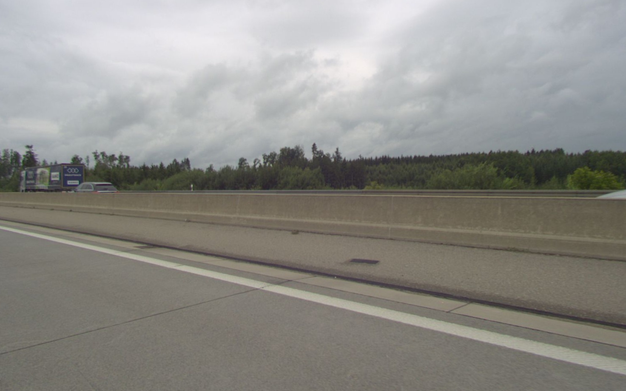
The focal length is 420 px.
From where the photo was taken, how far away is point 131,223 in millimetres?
14691

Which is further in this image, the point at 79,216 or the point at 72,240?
the point at 79,216

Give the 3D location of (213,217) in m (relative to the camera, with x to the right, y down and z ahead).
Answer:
(-3.00, 0.65, 12.70)

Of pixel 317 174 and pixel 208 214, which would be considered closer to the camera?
pixel 208 214

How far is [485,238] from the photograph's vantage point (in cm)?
754

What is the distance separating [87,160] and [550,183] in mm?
57667

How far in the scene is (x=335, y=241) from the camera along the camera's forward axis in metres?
9.16

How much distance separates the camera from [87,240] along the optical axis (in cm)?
1210

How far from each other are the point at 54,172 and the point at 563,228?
5149cm

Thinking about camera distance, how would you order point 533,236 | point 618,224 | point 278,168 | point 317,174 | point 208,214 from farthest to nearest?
point 278,168 > point 317,174 > point 208,214 > point 533,236 > point 618,224

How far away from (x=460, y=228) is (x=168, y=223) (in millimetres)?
9418

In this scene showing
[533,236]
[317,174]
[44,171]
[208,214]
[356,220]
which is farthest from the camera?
[317,174]

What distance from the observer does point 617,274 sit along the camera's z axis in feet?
19.0

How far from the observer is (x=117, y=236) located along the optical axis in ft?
40.7

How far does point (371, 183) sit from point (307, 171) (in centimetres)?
2789

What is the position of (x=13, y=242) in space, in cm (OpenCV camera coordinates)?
(-847, 128, 1179)

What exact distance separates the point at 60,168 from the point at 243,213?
4615 centimetres

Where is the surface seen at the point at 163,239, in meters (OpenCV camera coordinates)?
(-4.06, 1.17, 11.43)

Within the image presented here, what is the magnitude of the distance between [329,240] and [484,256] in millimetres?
3249

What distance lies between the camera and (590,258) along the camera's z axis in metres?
6.43

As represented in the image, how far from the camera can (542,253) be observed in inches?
271

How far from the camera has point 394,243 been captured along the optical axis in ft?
27.7

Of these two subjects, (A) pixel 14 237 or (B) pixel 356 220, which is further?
(A) pixel 14 237
